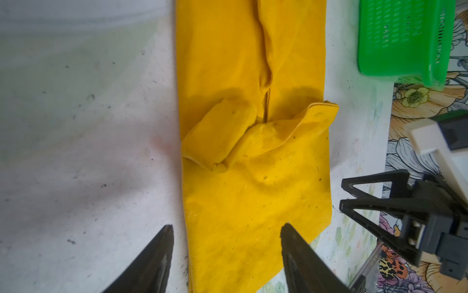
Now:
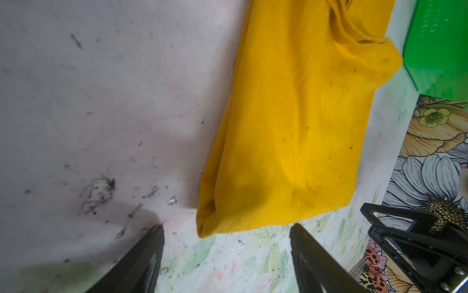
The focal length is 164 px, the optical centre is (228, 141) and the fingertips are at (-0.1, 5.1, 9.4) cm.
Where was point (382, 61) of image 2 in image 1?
[317, 114]
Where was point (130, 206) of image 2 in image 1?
out of view
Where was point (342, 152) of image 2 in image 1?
[312, 187]
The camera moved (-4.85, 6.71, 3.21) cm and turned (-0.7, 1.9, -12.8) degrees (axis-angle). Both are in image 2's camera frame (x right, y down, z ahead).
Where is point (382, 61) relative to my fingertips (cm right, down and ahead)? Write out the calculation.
In image 1: (317, 114)
Lens distortion: small
Without the rotation = (317, 114) rotated by (0.7, -1.9, 12.8) degrees = (314, 132)
Disparity in y = 132 − 61 = 71 px
Pixels from centre = 132 − 141 = -9 px
Depth = (focal length × move down − pixels from centre × move ahead) / disparity = (164 × 6.71 − (-9) × 3.21) / 71 = (1100.44 − (-28.89)) / 71 = 1129.33 / 71 = 15.9 cm
Right of the camera ≈ 15.0 cm
Down from the camera ≈ -7.2 cm
Offset = (right, down, depth) − fingertips = (15.0, -7.2, 15.9) − (-0.1, 5.1, 9.4) = (15.1, -12.3, 6.5) cm
Is that point where the fingertips would close? no
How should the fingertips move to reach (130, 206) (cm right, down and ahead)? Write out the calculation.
In image 1: out of view, so can't triangulate
Depth by eye ≈ 8.6 cm
Right of the camera ≈ -5.1 cm
Down from the camera ≈ 3.2 cm
Offset = (right, down, depth) − fingertips = (-5.1, 3.2, 8.6) − (-0.1, 5.1, 9.4) = (-5.0, -1.9, -0.8) cm
Is that point where the fingertips would close? no
